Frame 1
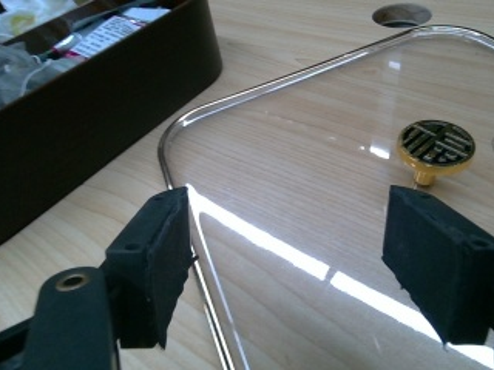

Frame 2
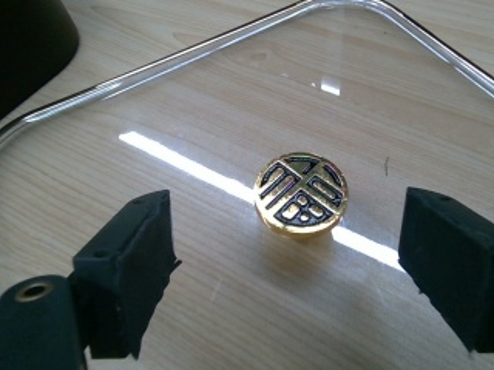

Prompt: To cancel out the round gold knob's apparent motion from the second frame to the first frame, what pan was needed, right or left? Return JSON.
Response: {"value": "right"}

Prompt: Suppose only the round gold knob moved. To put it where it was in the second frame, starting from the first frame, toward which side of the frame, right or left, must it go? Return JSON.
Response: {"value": "left"}

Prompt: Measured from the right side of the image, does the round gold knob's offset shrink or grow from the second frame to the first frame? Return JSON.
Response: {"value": "shrink"}

